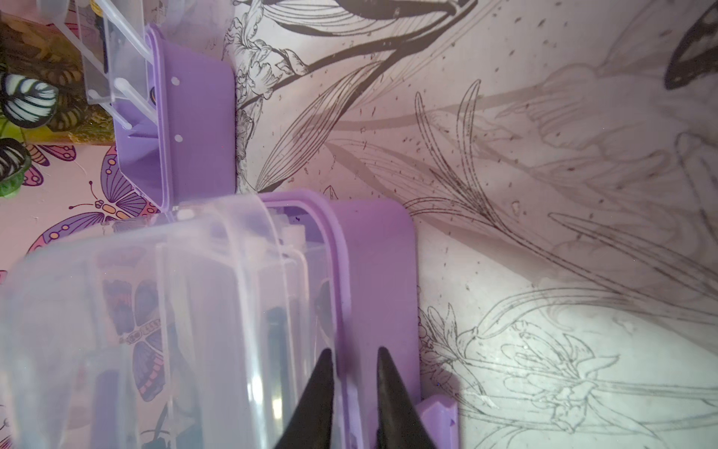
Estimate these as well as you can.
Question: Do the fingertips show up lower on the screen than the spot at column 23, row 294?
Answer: yes

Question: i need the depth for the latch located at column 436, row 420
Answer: about 137 mm

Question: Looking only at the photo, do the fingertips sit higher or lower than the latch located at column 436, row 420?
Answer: higher

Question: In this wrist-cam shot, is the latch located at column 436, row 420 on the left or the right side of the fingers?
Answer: right

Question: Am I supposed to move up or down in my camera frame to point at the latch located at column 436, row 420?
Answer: down

